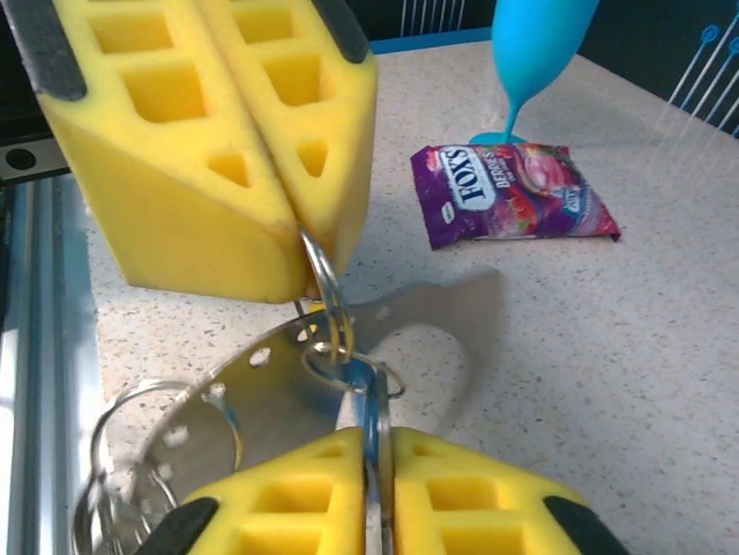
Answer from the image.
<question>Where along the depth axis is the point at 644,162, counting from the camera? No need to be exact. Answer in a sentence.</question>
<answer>It's about 49 centimetres away.</answer>
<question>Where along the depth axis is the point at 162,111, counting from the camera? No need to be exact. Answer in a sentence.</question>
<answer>It's about 7 centimetres away.</answer>
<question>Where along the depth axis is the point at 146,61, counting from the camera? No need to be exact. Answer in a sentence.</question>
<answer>It's about 6 centimetres away.</answer>
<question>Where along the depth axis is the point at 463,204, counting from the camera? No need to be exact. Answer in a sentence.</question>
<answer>It's about 38 centimetres away.</answer>
